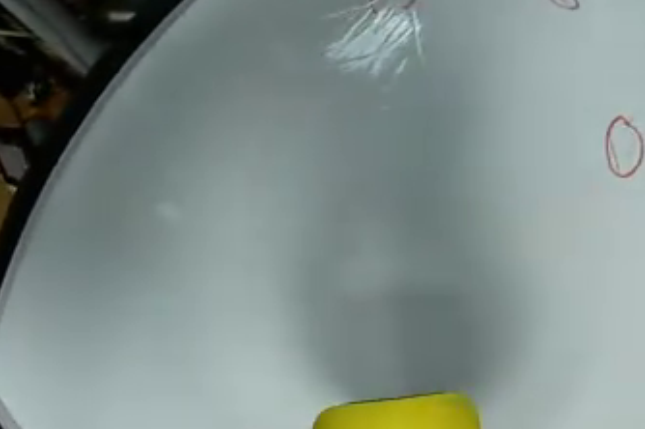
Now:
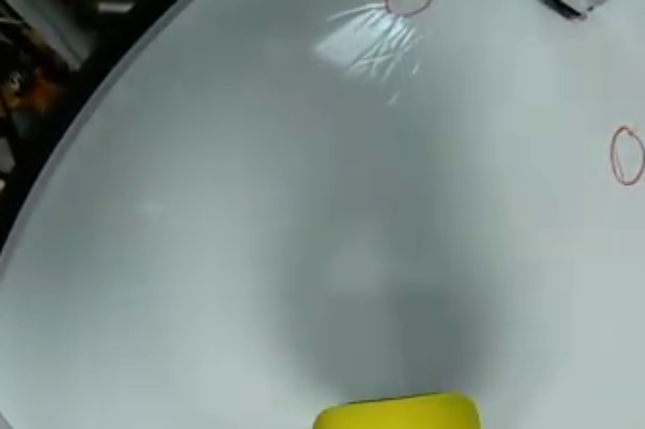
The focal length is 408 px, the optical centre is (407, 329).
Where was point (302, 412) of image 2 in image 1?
[306, 413]
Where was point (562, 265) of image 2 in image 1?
[567, 261]
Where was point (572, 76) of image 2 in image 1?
[572, 69]
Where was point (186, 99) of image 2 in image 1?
[189, 109]
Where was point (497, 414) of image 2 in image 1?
[503, 413]
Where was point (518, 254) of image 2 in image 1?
[521, 251]
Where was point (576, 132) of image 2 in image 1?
[578, 125]
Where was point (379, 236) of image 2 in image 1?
[381, 238]
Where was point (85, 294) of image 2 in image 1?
[97, 303]
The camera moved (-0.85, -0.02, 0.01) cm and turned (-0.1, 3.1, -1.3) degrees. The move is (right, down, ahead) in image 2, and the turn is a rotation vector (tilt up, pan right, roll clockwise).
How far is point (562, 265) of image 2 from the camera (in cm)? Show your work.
Match in image 1: (567, 261)
Lens distortion: too large to triangulate
Depth ≈ 19.0 cm
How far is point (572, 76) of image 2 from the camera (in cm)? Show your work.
Match in image 1: (572, 69)
Lens distortion: too large to triangulate
Depth ≈ 19.7 cm
